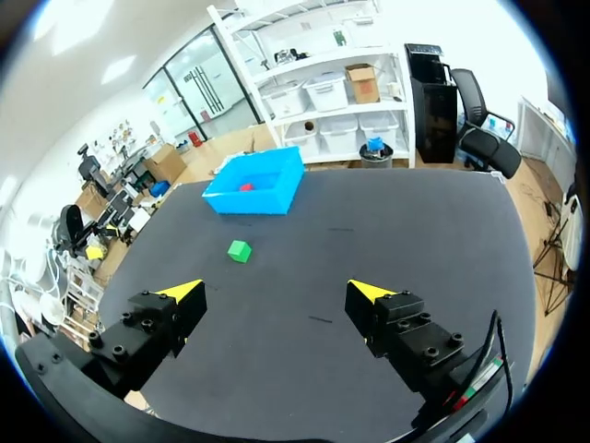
What's the range from the camera to pixel [421, 132]?
122.8 centimeters
Find the depth of pixel [299, 107].
128.6 centimeters
What's nearer the camera in this picture, pixel [335, 107] or pixel [264, 266]?
pixel [264, 266]
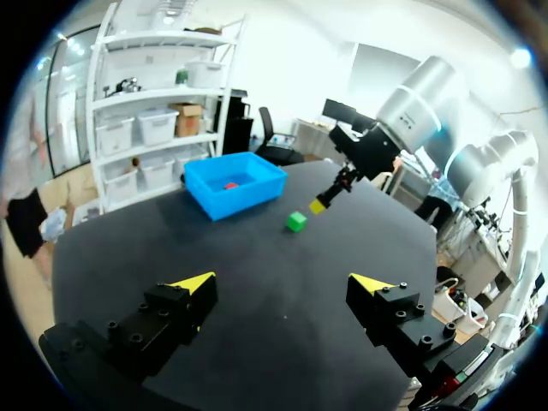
What's the range from the camera to pixel [408, 281]?
35.1 centimeters
Find the depth of pixel [194, 133].
127.6 centimeters
What's nearer the camera in this picture, pixel [252, 116] or pixel [167, 243]?
pixel [167, 243]
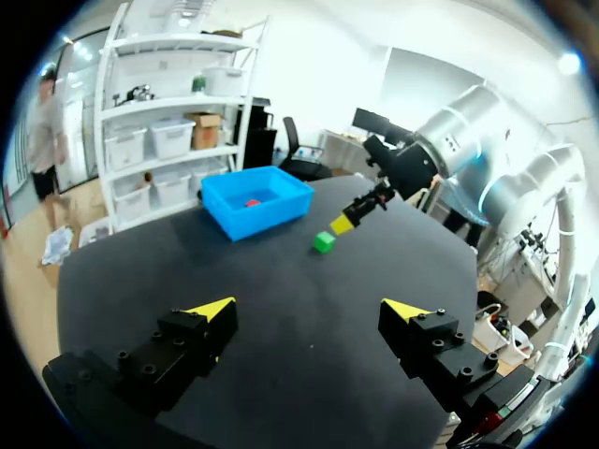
What's the range from the camera to pixel [413, 97]?
244.7 centimeters
Find the depth of pixel [233, 163].
159.6 centimeters
What's nearer the camera in this picture, pixel [372, 301] or pixel [314, 180]?
pixel [372, 301]
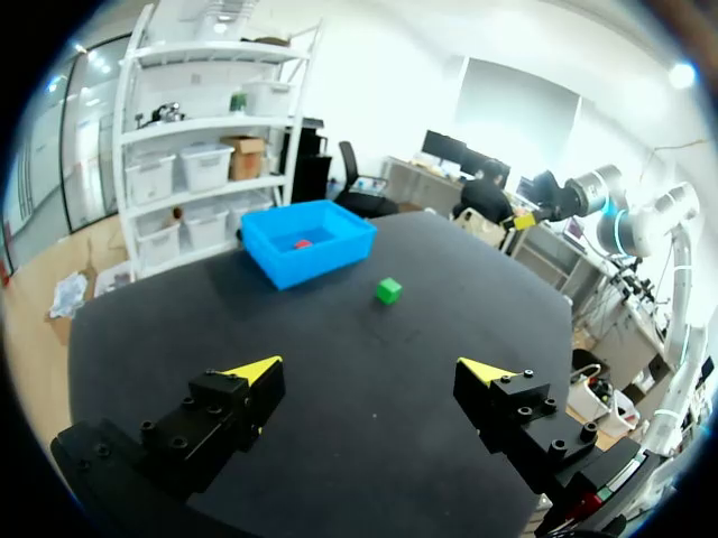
What's the range from the camera to pixel [379, 187]?
227.5 centimeters
Find the depth of pixel [436, 471].
19.0 centimeters
What's nearer the camera in this picture, pixel [371, 126] or pixel [298, 380]?
pixel [298, 380]
